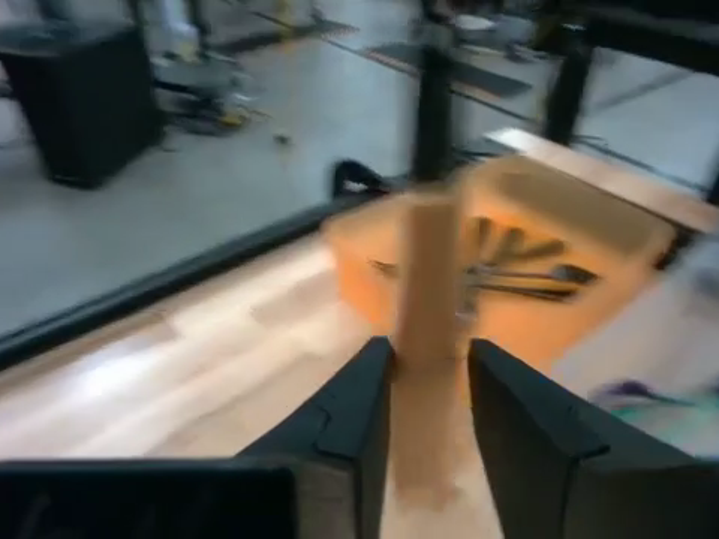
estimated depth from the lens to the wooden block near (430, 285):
0.11 m.
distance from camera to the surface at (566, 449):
0.06 m.
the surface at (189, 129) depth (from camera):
2.80 m.
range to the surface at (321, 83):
3.49 m.
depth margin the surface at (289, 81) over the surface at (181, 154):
0.90 m.
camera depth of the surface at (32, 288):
1.76 m.
